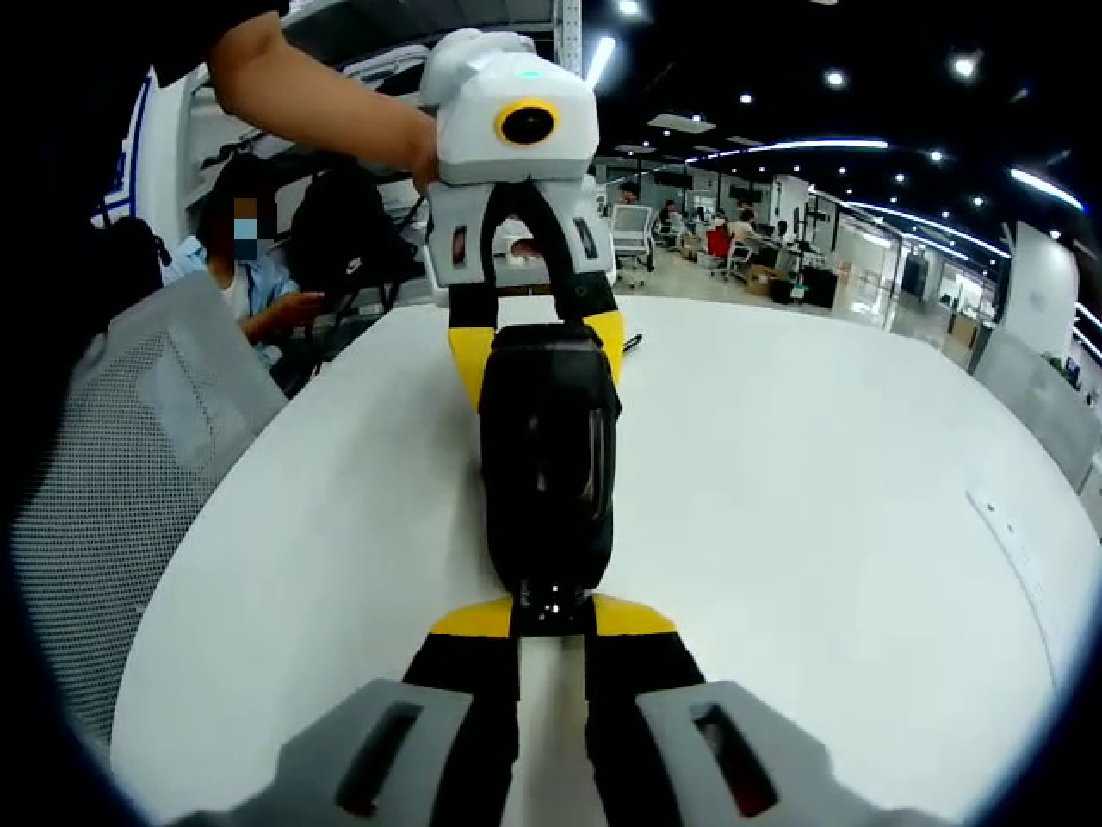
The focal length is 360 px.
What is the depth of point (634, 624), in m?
0.086
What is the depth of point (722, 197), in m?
4.570
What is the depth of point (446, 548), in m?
0.152
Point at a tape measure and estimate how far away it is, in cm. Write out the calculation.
Position in the image: (546, 459)
Edges: (482, 460), (615, 460)
Size in pixels = 615 − 482 = 133 px
Actual size ≈ 4.3 cm
Distance from the camera = focal length × actual size / size in pixels = 360 × 4.3 / 133 = 11.6 cm
